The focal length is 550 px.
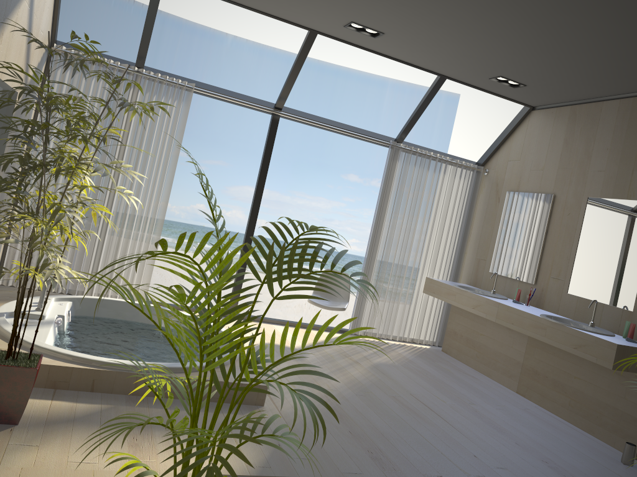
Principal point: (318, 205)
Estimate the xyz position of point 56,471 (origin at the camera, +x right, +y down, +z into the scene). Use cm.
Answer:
(-101, 103, 213)

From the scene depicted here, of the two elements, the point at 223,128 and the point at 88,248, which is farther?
the point at 223,128

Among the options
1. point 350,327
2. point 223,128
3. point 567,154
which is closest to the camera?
point 567,154

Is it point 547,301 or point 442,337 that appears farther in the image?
point 442,337

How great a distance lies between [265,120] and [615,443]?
13.0 meters

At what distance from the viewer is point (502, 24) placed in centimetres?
383

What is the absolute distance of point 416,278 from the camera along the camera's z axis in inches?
235

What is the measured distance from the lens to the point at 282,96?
533 cm

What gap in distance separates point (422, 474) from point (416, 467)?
0.23ft

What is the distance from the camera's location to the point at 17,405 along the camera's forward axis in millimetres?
2397

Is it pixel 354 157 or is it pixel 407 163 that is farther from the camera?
pixel 354 157

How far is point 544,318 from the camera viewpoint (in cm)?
429

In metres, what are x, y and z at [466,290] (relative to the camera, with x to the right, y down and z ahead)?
(1.41, 0.81, 5.25)

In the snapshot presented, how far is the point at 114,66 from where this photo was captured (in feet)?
15.7

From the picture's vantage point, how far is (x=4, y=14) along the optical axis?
2954 millimetres

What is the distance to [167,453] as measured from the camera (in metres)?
2.47

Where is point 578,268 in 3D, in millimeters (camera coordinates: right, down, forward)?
(2255, 548, 4770)

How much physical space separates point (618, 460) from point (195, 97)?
532 inches

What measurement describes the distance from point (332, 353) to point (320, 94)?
12017mm

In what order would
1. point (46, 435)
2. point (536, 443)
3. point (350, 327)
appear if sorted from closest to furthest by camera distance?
point (46, 435) < point (536, 443) < point (350, 327)

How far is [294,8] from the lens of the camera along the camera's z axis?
441 centimetres

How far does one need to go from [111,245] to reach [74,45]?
269cm

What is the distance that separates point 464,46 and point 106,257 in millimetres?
3534
